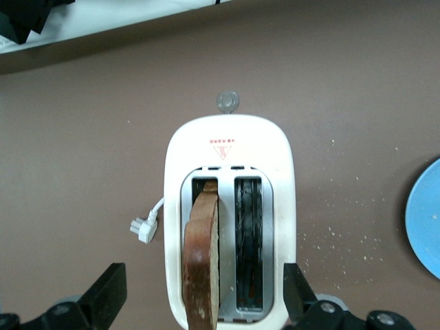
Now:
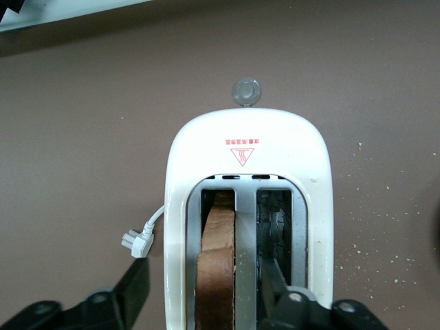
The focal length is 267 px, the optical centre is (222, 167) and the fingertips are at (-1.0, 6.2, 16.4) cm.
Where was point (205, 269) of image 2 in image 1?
[191, 231]
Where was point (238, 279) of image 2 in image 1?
[222, 248]
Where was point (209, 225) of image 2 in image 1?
[196, 204]
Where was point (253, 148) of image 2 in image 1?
[230, 146]
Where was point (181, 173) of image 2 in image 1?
[176, 166]
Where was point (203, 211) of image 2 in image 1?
[193, 196]
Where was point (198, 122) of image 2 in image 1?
[189, 126]
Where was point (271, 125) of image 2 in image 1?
[245, 127]
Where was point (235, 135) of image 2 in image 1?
[217, 136]
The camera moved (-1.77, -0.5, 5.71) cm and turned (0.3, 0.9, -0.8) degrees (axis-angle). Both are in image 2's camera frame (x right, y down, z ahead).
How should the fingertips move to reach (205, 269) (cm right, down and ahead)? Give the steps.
Same point in image 1: (191, 231)
Lens distortion: small
With the camera's turn undone = (191, 231) rotated by (-0.3, -0.9, 0.8) degrees = (186, 232)
Shift in y = 232 - 269 = -37 px
Pixels from centre = 232 - 167 = 65 px
Depth = (focal length × move down - pixels from centre × move ahead) / shift = (267 × (-0.5) - 65 × 5.71) / (-37) = (-133.5 - 371.15) / (-37) = -504.65 / (-37) = 13.6 cm
Right of the camera = (x - centre x) × depth / focal length = (205 - 222) × 13.6 / 267 = -0.9 cm
Down from the camera = (y - centre y) × depth / focal length = (269 - 167) × 13.6 / 267 = 5.2 cm
From the fingertips = (right, down, depth) - fingertips = (-0.9, 5.2, 13.6) - (-1.0, 6.2, 16.4) = (0.1, -1.0, -2.8) cm
Between the fingers? maybe
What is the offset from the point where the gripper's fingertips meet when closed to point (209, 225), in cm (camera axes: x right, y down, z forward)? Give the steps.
Same point in image 1: (196, 204)
Lens distortion: small
With the camera's turn undone = (196, 204) rotated by (-0.3, -0.9, 0.8) degrees = (191, 205)
Shift in y = 205 - 225 = -20 px
Pixels from centre = 205 - 167 = 38 px
Depth = (focal length × move down - pixels from centre × move ahead) / shift = (267 × (-0.5) - 38 × 5.71) / (-20) = (-133.5 - 216.98) / (-20) = -350.48 / (-20) = 17.5 cm
Right of the camera = (x - centre x) × depth / focal length = (209 - 222) × 17.5 / 267 = -0.9 cm
Down from the camera = (y - centre y) × depth / focal length = (225 - 167) × 17.5 / 267 = 3.8 cm
From the fingertips = (right, down, depth) - fingertips = (-0.9, 3.8, 17.5) - (-1.0, 6.2, 16.4) = (0.1, -2.4, 1.1) cm
Between the fingers? no
